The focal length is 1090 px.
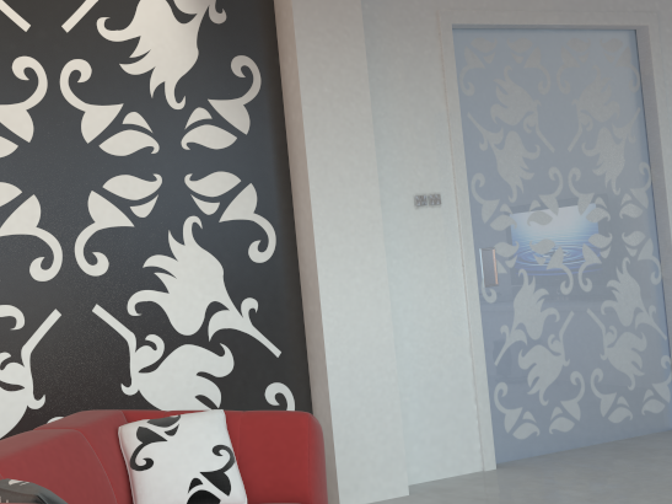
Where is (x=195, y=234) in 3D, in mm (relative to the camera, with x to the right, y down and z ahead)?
(-692, -88, 5346)

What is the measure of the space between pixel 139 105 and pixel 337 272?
4.21 ft

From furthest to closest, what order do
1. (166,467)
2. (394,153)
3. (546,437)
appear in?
(546,437) > (394,153) > (166,467)

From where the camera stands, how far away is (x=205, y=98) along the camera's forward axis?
5.40 m

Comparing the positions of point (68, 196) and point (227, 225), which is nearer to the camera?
point (68, 196)

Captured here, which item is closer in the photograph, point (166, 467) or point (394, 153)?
point (166, 467)

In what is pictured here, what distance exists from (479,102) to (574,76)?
718 mm

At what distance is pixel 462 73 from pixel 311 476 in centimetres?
308

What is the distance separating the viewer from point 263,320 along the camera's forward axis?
5497 mm

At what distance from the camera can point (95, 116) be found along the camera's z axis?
513cm

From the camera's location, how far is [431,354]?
5.96 metres

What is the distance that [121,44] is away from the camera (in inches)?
205

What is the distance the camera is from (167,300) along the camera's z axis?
5259 mm

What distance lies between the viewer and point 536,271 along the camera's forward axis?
6.44m

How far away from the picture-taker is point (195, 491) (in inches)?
149

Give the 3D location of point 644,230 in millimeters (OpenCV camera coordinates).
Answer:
(1880, -134, 6839)

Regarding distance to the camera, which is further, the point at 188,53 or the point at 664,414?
the point at 664,414

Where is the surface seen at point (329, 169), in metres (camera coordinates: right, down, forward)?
(-0.03, -0.42, 5.49)

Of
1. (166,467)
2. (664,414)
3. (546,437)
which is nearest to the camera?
(166,467)

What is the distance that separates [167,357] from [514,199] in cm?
231

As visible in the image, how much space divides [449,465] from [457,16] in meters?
2.47

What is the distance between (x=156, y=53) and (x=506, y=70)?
2179mm

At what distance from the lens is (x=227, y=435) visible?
3952 millimetres
